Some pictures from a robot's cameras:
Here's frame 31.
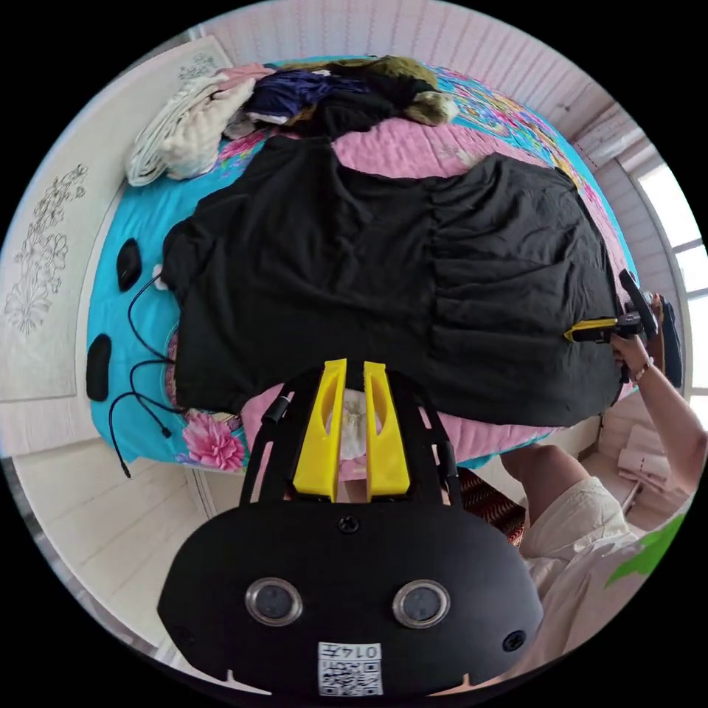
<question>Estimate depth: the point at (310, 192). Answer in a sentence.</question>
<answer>It's roughly 31.7 centimetres from the lens.</answer>
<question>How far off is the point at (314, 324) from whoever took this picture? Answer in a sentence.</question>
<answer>The depth is 31.5 centimetres.</answer>
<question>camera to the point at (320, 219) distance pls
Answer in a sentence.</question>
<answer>I'd estimate 32.6 centimetres.</answer>
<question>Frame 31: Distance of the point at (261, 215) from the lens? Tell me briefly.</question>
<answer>Somewhere near 31.5 centimetres.</answer>
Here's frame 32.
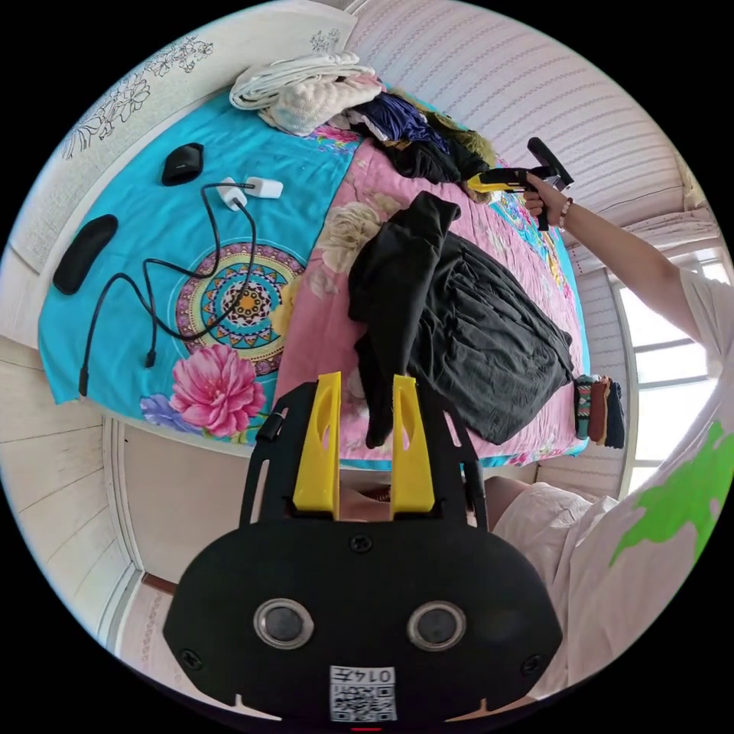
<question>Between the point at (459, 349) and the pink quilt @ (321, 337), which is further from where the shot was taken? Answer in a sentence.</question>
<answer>The point at (459, 349) is farther.</answer>
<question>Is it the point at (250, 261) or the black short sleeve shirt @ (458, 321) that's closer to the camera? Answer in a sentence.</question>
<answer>That's the point at (250, 261).</answer>
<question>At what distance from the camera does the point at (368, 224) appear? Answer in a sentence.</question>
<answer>It's 41.1 centimetres away.</answer>
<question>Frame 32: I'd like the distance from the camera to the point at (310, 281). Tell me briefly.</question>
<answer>Approximately 32.6 centimetres.</answer>
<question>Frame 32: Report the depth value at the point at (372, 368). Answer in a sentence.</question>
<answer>It's 34.1 centimetres away.</answer>
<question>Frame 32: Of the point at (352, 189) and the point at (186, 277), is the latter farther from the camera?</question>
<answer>nope</answer>
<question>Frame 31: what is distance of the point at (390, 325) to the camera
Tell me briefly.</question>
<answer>About 32.3 centimetres.</answer>
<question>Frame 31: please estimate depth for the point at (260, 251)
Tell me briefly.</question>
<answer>Roughly 31.6 centimetres from the viewpoint.</answer>
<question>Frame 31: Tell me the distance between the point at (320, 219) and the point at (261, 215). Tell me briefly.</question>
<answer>About 11.8 centimetres apart.</answer>
